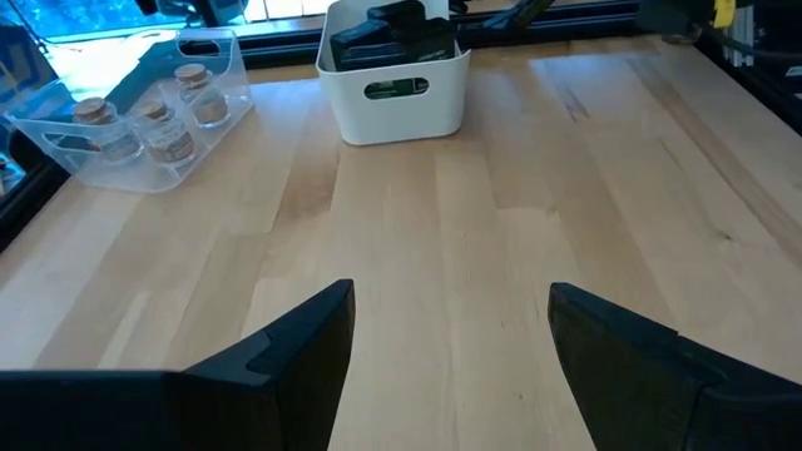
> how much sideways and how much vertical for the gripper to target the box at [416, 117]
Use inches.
The move is 0.0 inches to the left and 1.0 inches up.
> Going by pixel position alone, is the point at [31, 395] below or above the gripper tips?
The point at [31, 395] appears below the gripper tips in the image.
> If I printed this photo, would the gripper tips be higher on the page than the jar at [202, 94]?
No.
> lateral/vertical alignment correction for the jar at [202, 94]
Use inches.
Move 8.5 inches to the left and 1.8 inches up.
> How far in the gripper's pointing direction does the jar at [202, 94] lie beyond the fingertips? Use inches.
Estimated 13.1 inches.
